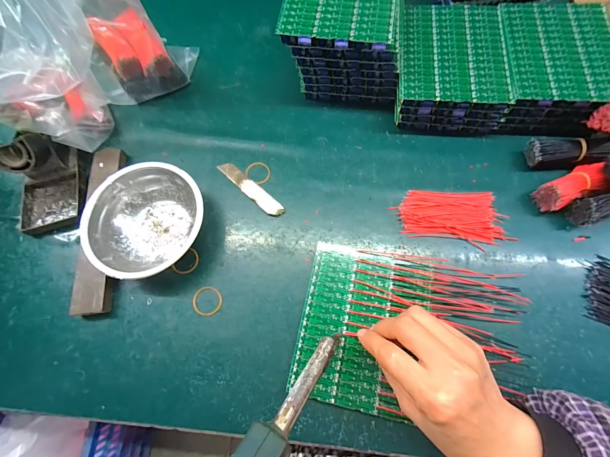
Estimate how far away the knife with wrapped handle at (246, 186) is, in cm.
33.9
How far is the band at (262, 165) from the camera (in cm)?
34.7
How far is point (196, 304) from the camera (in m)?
0.297
